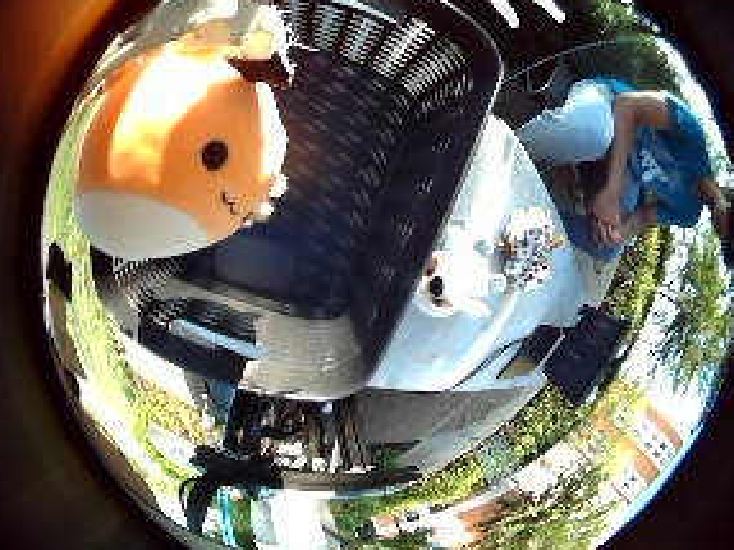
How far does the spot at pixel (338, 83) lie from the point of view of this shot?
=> It's about 162mm away.
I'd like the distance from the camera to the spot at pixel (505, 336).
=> It's 444mm away.
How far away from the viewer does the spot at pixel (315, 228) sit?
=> Close to 231mm.
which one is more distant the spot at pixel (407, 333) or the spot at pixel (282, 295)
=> Looks like the spot at pixel (407, 333).
